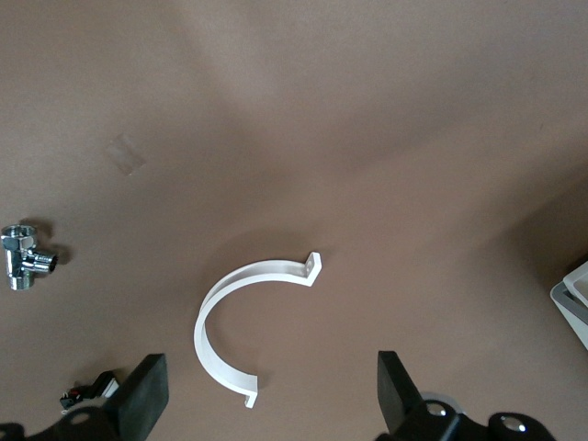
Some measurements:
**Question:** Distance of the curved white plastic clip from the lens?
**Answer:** 37.1 centimetres

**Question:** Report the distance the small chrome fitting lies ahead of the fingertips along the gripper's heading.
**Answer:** 14.6 centimetres

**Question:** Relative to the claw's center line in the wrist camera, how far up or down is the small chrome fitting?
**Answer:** up: 2.1 centimetres

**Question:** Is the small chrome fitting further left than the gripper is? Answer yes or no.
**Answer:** yes

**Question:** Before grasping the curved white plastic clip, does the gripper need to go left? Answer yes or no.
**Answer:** yes

